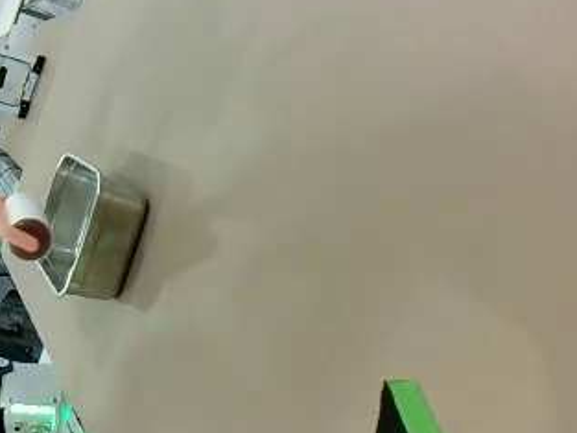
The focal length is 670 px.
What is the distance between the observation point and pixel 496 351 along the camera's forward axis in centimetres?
27.5

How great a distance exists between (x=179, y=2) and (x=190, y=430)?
1.546 feet

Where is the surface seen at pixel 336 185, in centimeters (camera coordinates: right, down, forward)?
(2.9, -1.9, 39.9)

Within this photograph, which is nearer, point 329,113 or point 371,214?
point 371,214

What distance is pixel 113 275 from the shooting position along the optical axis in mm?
612

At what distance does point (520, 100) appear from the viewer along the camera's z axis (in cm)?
30.0

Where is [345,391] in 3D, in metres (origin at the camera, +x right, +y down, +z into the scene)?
(0.031, 0.091, 0.342)

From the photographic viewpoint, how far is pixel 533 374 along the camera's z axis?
25.7 centimetres

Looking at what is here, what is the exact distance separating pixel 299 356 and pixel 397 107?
6.00 inches

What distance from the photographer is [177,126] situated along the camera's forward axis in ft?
2.023

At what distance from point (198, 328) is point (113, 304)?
179 mm

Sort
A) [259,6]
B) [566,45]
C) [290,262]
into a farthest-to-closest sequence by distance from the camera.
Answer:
[259,6], [290,262], [566,45]

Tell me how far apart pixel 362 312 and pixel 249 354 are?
103 mm

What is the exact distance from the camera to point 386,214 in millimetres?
356

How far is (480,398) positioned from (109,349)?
422 millimetres

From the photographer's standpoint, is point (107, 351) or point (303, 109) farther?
point (107, 351)

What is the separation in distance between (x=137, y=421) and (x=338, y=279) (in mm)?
249

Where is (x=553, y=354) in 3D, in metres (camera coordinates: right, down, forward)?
(0.108, 0.054, 0.252)

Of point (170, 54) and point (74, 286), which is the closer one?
point (74, 286)

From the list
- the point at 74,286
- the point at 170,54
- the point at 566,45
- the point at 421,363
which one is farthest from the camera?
the point at 170,54

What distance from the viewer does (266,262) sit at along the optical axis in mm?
436

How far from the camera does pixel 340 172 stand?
398 mm

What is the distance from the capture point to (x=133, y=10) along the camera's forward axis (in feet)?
2.819
